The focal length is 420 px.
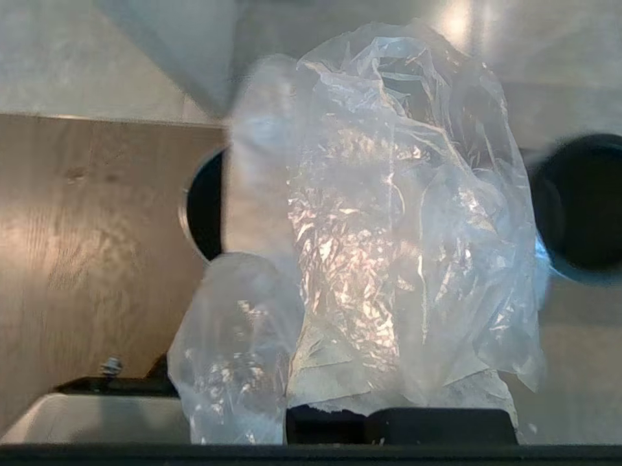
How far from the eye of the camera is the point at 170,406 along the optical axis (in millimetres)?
616

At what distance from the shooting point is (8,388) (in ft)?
2.865

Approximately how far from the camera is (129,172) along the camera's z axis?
87.5 cm

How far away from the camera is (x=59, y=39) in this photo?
0.895 meters

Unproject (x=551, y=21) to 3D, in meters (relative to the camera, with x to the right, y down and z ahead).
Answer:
(0.501, -0.443, 0.846)

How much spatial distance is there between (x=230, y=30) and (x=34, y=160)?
47.8cm

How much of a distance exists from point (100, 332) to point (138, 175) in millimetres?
327

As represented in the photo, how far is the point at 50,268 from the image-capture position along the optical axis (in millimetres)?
877

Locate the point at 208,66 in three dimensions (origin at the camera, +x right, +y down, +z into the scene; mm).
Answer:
(-172, -280, 722)

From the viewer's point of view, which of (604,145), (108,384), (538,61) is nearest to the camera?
(604,145)

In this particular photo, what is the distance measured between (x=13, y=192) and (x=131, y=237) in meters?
0.259

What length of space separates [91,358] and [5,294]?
216mm

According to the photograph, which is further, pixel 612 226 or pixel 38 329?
pixel 38 329

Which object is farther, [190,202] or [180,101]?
[180,101]

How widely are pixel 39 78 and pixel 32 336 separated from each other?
525 millimetres

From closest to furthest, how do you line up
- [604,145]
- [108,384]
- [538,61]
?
[604,145], [108,384], [538,61]

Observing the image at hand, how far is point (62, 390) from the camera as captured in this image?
2.066 feet

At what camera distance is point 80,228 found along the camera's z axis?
87.6 cm

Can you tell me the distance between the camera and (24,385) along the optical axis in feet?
2.864

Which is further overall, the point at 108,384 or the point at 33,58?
the point at 33,58

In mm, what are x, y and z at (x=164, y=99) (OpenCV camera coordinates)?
(-299, -272, 877)

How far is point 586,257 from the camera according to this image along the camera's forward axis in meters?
0.555

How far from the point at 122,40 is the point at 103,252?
1.420 feet
